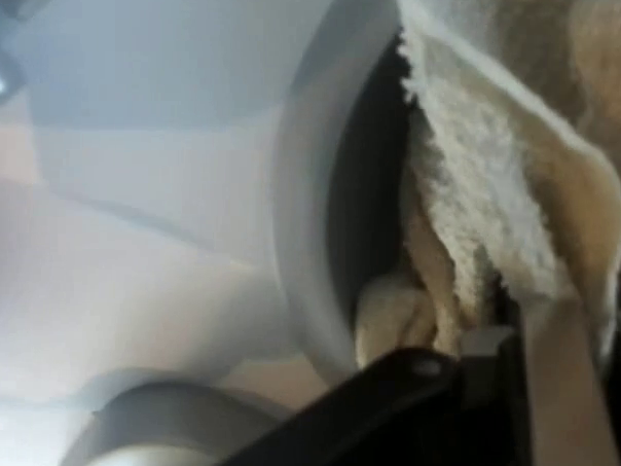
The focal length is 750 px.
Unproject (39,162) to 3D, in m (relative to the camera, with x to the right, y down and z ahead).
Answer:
(-0.048, -0.013, 0.142)

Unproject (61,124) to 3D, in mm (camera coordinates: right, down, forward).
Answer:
(-43, -19, 138)

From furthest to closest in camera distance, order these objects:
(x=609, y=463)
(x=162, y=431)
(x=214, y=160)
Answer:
(x=162, y=431) → (x=214, y=160) → (x=609, y=463)

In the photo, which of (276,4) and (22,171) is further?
(22,171)

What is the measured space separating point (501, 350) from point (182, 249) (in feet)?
0.211

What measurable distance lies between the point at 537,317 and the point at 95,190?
0.272ft

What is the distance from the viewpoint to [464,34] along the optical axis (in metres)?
0.111

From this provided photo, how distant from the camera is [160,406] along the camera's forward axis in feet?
0.546

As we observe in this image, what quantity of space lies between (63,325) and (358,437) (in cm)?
8.5

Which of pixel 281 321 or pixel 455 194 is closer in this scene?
pixel 455 194

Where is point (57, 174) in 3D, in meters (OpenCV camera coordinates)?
(-0.045, -0.011, 0.144)

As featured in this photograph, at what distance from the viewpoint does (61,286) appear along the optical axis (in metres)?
0.157

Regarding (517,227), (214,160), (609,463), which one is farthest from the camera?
(214,160)

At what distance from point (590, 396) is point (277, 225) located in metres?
0.068

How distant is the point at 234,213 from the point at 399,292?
0.034 metres

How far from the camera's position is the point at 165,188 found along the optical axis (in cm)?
14.4

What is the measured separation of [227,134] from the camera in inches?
5.38

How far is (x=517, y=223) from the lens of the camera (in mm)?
115

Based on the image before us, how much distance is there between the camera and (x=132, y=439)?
162 mm

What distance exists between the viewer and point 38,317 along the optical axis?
6.38 inches

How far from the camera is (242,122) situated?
0.444 feet

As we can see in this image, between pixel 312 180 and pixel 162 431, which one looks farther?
pixel 162 431

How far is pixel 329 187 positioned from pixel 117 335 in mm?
57
